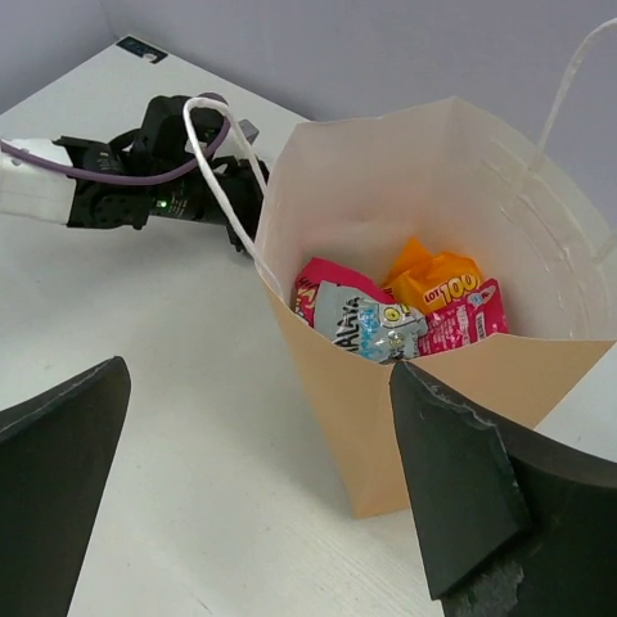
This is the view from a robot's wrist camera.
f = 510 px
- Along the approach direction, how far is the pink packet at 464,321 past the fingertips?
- Approximately 6.3 inches.
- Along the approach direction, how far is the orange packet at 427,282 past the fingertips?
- Approximately 7.8 inches.
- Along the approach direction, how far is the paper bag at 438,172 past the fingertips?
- Approximately 9.6 inches.
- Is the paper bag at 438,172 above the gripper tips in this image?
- Yes.
